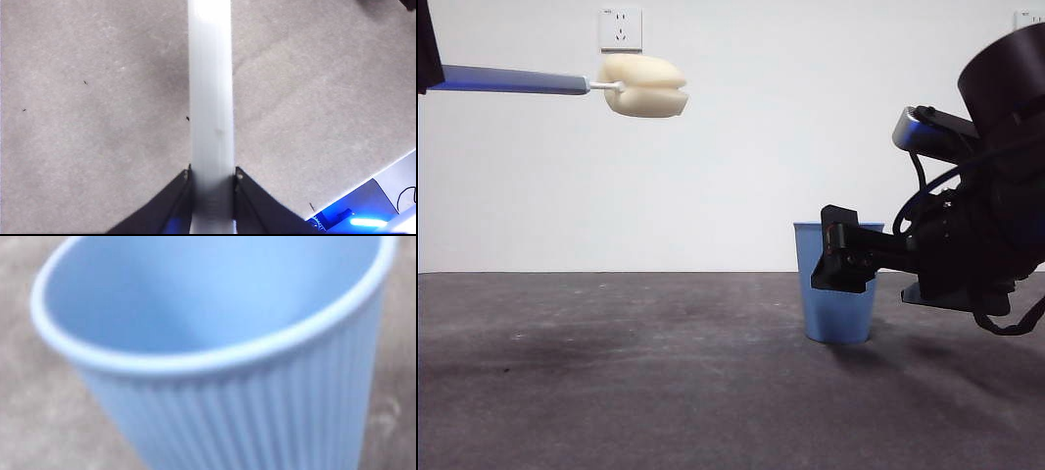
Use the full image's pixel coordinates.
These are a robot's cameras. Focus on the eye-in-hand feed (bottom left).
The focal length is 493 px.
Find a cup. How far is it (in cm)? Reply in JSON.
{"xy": [229, 384], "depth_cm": 9.1}
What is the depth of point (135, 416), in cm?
10.3
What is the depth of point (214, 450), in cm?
10.7
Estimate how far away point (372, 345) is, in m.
0.111
